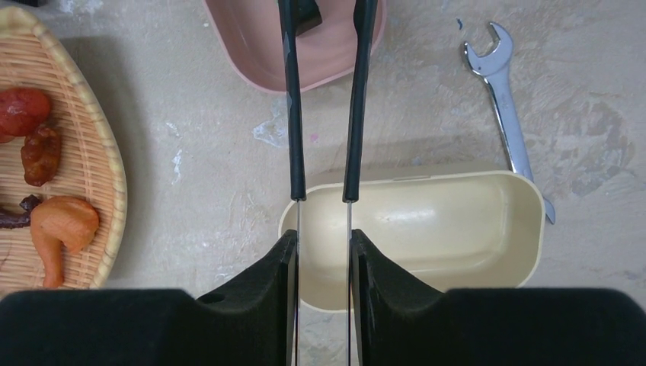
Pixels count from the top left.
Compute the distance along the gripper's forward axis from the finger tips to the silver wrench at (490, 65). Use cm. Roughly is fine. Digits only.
15

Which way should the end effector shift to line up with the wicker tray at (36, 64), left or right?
left

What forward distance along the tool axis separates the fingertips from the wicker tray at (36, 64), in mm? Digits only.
126

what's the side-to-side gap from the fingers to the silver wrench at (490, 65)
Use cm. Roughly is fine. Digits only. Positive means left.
-12

